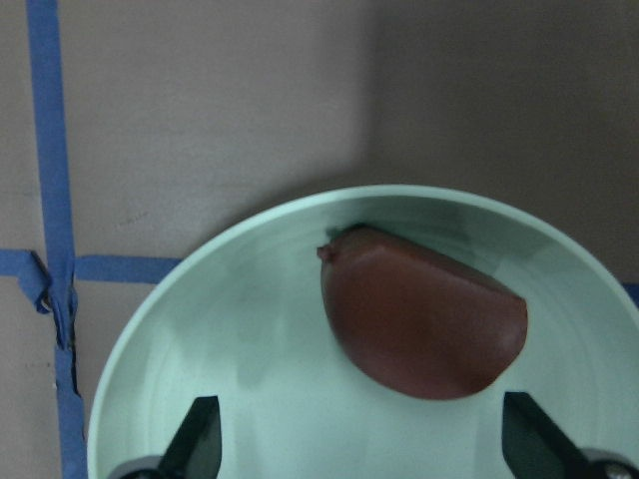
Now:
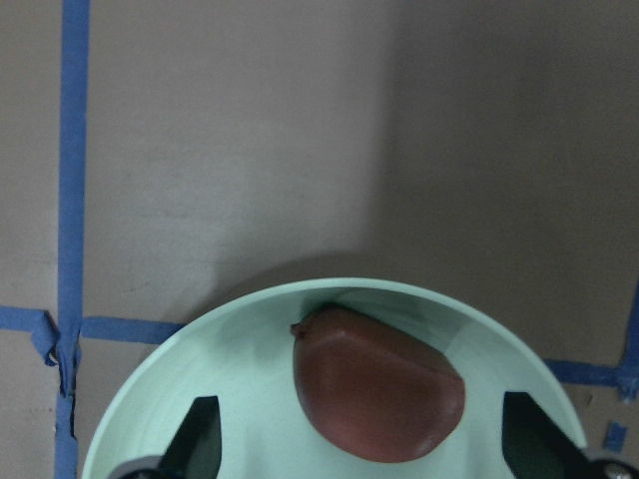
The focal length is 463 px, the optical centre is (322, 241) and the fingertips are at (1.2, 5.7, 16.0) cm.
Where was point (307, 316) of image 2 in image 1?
[334, 239]
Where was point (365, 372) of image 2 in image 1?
[410, 294]
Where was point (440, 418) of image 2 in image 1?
[500, 345]
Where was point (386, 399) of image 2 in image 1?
[436, 324]
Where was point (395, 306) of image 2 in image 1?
[435, 224]
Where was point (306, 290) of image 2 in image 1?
[330, 204]
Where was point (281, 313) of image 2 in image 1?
[304, 237]
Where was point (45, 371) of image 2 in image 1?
[38, 320]
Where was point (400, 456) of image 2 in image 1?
[454, 391]
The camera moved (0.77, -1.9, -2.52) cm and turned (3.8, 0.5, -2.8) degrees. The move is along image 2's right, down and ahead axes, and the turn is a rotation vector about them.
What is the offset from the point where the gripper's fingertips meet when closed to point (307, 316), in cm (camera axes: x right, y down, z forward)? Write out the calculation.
Same point in image 1: (334, 239)
Lens distortion: small
Without the rotation = (334, 239) rotated by (-3.8, -0.5, 2.8) degrees = (329, 270)
Shift in y = 270 - 316 = -46 px
Pixels from centre = 270 - 241 = 29 px
Depth = (focal length * move down - pixels from centre * move ahead) / shift = (463 * (-1.9) - 29 * (-2.52)) / (-46) = (-879.7 - (-73.08)) / (-46) = -806.62 / (-46) = 17.5 cm
Right of the camera = (x - centre x) * depth / focal length = (307 - 322) * 17.5 / 463 = -0.6 cm
Down from the camera = (y - centre y) * depth / focal length = (316 - 241) * 17.5 / 463 = 2.8 cm
From the fingertips = (right, down, depth) - fingertips = (-0.6, 2.8, 17.5) - (1.2, 5.7, 16.0) = (-1.8, -2.9, 1.5) cm
Would the fingertips close on that exact spot? no
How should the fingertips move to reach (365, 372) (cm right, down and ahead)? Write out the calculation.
Same point in image 1: (410, 294)
Lens distortion: small
Without the rotation = (410, 294) rotated by (-3.8, -0.5, 2.8) degrees = (403, 329)
Shift in y = 329 - 372 = -43 px
Pixels from centre = 329 - 241 = 88 px
Depth = (focal length * move down - pixels from centre * move ahead) / shift = (463 * (-1.9) - 88 * (-2.52)) / (-43) = (-879.7 - (-221.76)) / (-43) = -657.94 / (-43) = 15.3 cm
Right of the camera = (x - centre x) * depth / focal length = (365 - 322) * 15.3 / 463 = 1.4 cm
Down from the camera = (y - centre y) * depth / focal length = (372 - 241) * 15.3 / 463 = 4.3 cm
From the fingertips = (right, down, depth) - fingertips = (1.4, 4.3, 15.3) - (1.2, 5.7, 16.0) = (0.2, -1.4, -0.7) cm
Would the fingertips close on that exact spot? maybe
